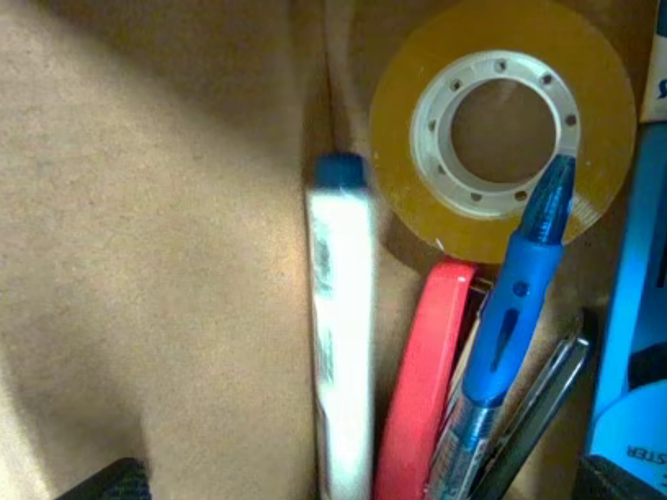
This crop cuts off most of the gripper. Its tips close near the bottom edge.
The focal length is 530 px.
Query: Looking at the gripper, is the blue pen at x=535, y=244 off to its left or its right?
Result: right
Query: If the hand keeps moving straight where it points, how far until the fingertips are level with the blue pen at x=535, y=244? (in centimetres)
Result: 3.0
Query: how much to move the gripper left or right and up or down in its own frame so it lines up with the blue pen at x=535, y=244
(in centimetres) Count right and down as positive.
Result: 3.4, -3.4
